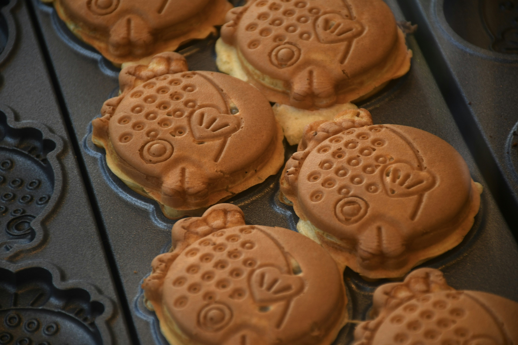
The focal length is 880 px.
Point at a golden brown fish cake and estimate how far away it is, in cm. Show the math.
Location: (380, 193)
Edges: (285, 166), (473, 221)
Span in pixels = √((473 - 285)² + (221 - 166)²) = 196 px
Physical span ≈ 9.0 cm
Distance from the camera = focal length · physical span / span in pixels = 880 · 9.0 / 196 = 40.4 cm
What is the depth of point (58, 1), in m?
0.512
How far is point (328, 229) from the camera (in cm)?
39.9
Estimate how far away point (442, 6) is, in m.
0.498
